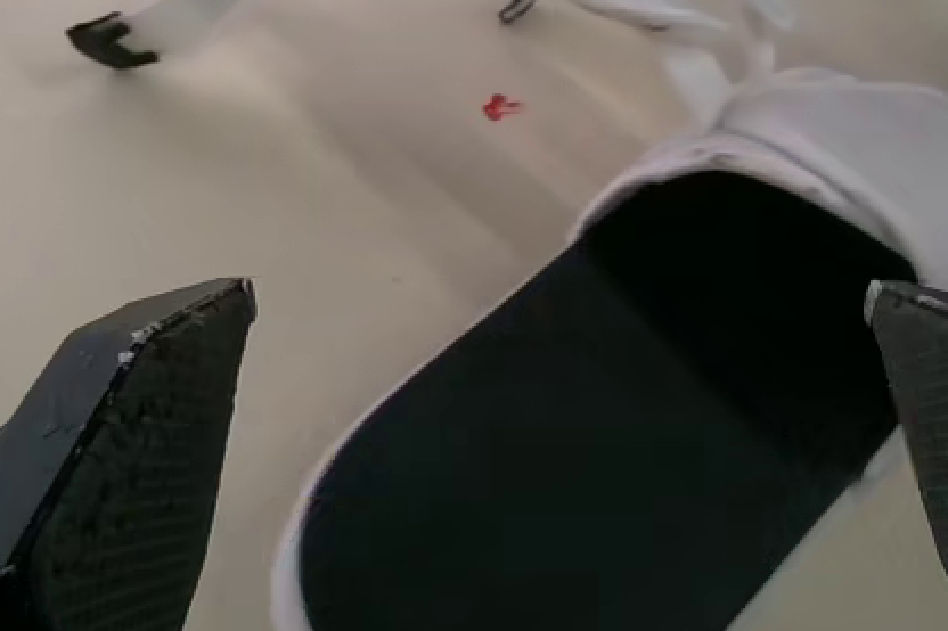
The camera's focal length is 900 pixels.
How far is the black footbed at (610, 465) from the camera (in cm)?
16.7
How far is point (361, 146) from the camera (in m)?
0.233
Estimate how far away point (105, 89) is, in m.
0.226
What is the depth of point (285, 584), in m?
0.140
